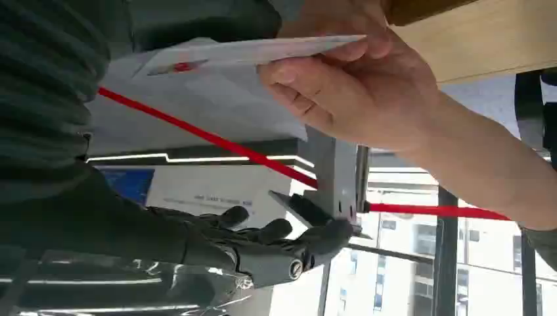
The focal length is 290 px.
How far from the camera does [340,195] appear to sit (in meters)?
1.238

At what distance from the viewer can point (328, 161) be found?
1251 mm

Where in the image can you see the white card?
(243,51)

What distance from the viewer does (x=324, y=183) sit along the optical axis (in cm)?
123.0

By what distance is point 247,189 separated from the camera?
355.4 cm

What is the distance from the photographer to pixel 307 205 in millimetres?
1231

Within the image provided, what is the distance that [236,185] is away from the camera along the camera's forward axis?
3.682 m

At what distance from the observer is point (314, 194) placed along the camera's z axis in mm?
1245

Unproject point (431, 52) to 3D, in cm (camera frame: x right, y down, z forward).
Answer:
(23.9, -16.7, 44.0)

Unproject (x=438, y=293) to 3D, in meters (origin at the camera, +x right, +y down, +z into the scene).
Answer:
(1.571, 1.312, 2.775)

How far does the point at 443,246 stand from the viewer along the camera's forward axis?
9.386 ft
